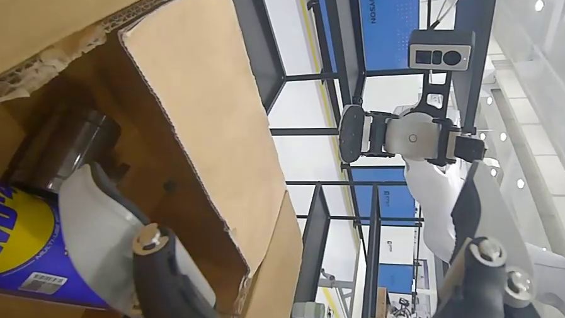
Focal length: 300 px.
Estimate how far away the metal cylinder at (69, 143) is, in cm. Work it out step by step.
True span: about 7.1 cm
Edges: (27, 185), (101, 113)
Span in pixels = sqrt((101 - 27)^2 + (185 - 113)^2) = 103 px
Distance = focal length * true span / span in pixels = 300 * 7.1 / 103 = 20.7 cm
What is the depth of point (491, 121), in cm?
597.9
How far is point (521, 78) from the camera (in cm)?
565.7
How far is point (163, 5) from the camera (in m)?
0.159
